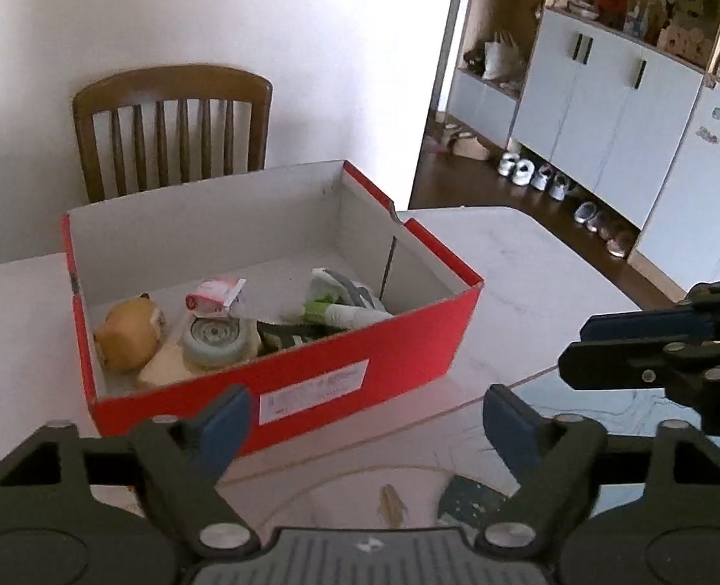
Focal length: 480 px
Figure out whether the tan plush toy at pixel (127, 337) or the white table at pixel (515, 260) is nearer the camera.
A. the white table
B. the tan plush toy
B
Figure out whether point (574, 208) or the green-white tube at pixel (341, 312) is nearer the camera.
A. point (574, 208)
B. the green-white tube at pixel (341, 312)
B
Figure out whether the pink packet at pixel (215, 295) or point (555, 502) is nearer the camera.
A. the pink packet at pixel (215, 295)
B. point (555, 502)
B
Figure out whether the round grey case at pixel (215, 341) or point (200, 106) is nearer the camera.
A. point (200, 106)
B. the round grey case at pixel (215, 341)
B
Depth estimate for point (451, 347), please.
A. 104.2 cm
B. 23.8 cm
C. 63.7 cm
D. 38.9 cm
D
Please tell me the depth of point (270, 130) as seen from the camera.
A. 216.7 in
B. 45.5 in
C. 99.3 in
B
